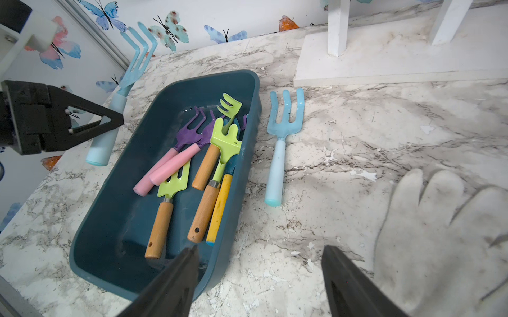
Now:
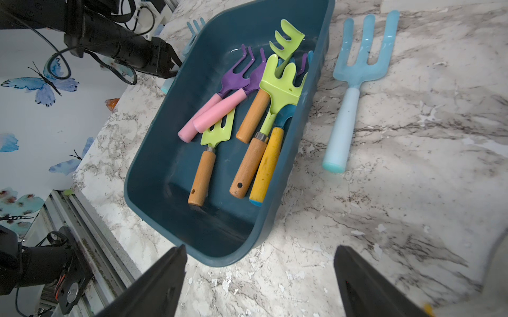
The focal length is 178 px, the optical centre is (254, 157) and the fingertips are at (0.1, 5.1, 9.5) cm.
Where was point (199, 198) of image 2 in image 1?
[157, 249]
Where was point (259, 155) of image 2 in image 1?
[213, 199]
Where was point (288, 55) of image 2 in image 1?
[233, 115]
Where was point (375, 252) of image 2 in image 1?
[309, 266]
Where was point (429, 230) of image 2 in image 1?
[340, 240]
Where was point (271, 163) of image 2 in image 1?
[223, 205]
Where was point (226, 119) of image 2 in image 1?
[182, 170]
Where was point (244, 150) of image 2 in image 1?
[200, 197]
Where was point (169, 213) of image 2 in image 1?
[124, 272]
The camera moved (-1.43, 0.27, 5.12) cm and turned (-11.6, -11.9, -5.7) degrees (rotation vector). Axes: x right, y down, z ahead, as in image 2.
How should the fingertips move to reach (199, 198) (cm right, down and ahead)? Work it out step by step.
In image 1: (157, 249)
Lens distortion: small
With the camera's turn undone = (157, 249) rotated by (11.6, 11.9, 5.7) degrees = (200, 195)
Shift in y = 195 - 198 = -3 px, too small to triangulate
Depth ≈ 25.7 cm
Right of the camera ≈ -8.0 cm
Down from the camera ≈ 5.5 cm
Offset = (right, down, depth) - fingertips = (-8.0, 5.5, 25.7) - (0.1, 5.1, 9.5) = (-8.1, 0.4, 16.2) cm
If I closed now, would that point be between the fingertips? no
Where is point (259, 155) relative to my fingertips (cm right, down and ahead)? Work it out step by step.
In image 1: (213, 199)
Lens distortion: small
With the camera's turn undone = (213, 199) rotated by (11.6, 11.9, 5.7) degrees = (249, 159)
Shift in x = 249 - 259 = -10 px
Pixels from centre = 249 - 254 = -5 px
Depth = (focal length * move right - pixels from centre * move ahead) / shift = (178 * (-1.43) - (-5) * 5.12) / (-10) = (-254.54 - (-25.6)) / (-10) = -228.94 / (-10) = 22.9 cm
Right of the camera ≈ 0.5 cm
Down from the camera ≈ -0.2 cm
Offset = (right, down, depth) - fingertips = (0.5, -0.2, 22.9) - (0.1, 5.1, 9.5) = (0.4, -5.3, 13.4) cm
If I closed now, would that point be between the fingertips? no
